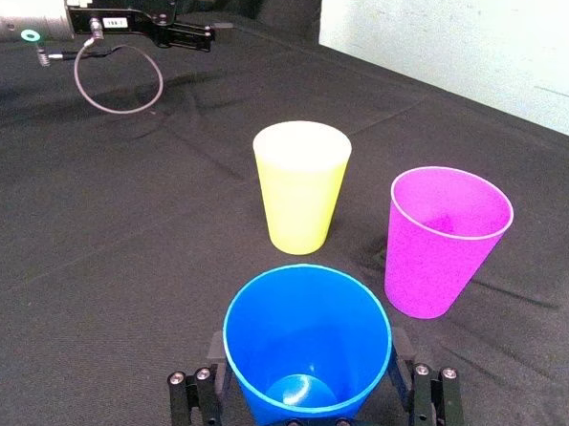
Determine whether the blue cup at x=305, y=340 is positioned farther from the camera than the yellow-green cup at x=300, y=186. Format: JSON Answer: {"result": false}
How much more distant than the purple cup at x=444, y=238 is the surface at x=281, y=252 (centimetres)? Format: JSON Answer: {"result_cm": 10.3}
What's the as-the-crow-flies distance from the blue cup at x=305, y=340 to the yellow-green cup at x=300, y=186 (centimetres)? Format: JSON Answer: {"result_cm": 9.2}
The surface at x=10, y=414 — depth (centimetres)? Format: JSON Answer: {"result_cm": 19.4}
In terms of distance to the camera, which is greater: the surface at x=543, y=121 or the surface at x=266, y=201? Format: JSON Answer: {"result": "surface at x=543, y=121"}
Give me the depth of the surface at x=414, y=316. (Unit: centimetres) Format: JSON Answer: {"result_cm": 24.2}
